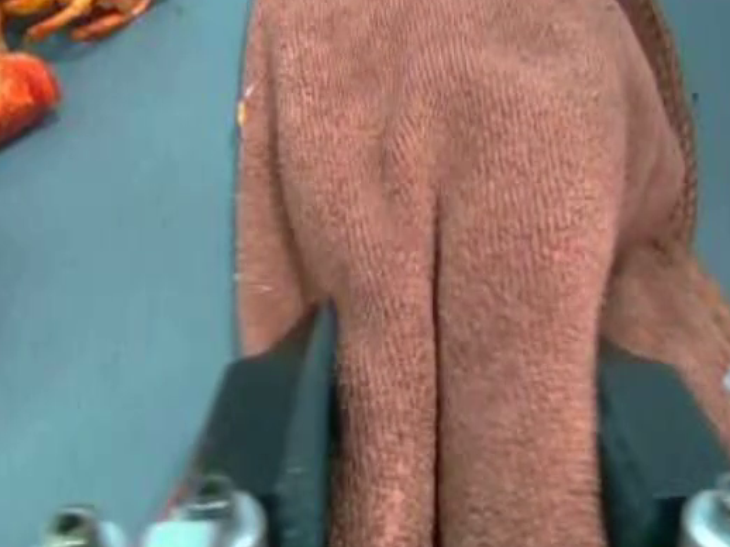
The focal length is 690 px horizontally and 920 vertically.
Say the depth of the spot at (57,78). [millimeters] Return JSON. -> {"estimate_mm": 180}
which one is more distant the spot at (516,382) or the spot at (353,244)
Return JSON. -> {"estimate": "spot at (353,244)"}
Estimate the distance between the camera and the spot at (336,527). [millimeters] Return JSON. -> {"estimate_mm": 102}
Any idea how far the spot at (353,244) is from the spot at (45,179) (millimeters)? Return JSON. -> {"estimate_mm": 82}
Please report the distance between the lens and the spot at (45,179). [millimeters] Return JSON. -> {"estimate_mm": 161}
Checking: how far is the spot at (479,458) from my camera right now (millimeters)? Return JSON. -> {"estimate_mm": 99}
